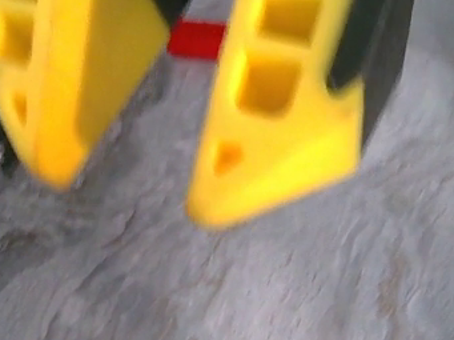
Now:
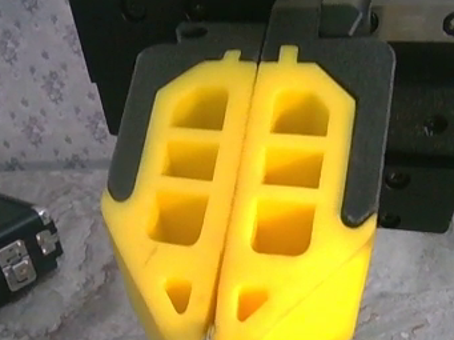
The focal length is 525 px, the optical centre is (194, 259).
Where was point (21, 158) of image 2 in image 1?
out of view
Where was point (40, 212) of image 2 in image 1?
hidden
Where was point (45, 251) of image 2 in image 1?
hidden
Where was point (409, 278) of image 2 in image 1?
[440, 122]
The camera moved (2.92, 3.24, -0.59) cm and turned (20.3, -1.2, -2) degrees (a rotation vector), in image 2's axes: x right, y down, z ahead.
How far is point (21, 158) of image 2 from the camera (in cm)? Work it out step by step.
Same point in image 1: out of view, so can't triangulate
Depth by eye ≈ 87.3 cm
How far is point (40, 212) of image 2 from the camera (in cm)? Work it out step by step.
Same point in image 1: hidden, so can't triangulate
Depth by eye ≈ 46.8 cm
